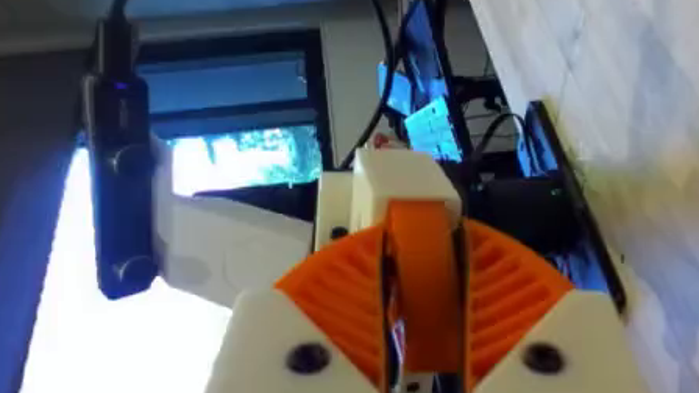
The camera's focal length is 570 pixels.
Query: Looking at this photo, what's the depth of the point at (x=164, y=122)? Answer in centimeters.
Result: 276.3 centimeters
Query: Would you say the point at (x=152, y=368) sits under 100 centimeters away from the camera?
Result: no
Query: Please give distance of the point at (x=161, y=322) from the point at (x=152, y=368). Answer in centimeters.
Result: 16.9 centimeters
